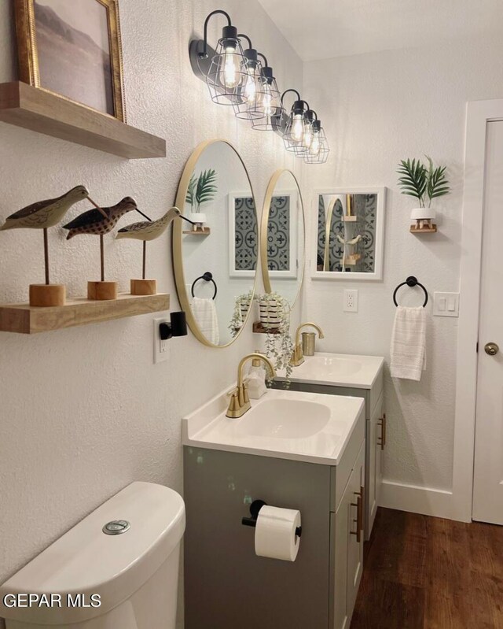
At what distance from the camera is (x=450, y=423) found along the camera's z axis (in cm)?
272

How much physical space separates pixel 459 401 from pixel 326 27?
194cm

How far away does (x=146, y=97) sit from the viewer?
137 centimetres

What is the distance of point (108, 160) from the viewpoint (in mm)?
1216

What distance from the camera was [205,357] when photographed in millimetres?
1784

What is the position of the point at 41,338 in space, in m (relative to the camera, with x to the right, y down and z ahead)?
(-0.42, 0.05, 1.04)

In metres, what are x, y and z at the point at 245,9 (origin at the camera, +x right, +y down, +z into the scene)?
(-0.02, -1.20, 2.05)

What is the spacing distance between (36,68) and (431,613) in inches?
87.1

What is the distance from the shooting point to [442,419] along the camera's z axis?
108 inches

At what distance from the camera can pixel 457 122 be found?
256 centimetres

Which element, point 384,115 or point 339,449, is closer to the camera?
point 339,449

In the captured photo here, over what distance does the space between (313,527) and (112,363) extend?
755mm

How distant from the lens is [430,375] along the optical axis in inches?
108

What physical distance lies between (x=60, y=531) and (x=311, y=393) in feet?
4.05

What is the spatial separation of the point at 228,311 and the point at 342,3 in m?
1.40

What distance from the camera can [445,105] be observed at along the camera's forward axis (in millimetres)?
2578

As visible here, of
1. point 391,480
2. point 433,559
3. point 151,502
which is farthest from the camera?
point 391,480

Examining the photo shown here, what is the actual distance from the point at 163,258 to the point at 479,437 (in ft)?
6.63

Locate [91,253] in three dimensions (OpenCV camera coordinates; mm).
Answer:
(-362, -137, 1172)

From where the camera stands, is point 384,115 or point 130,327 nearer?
point 130,327

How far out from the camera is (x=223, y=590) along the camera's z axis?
1609 millimetres

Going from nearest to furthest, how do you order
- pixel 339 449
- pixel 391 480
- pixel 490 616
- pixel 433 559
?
1. pixel 339 449
2. pixel 490 616
3. pixel 433 559
4. pixel 391 480

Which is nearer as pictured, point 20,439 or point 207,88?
point 20,439
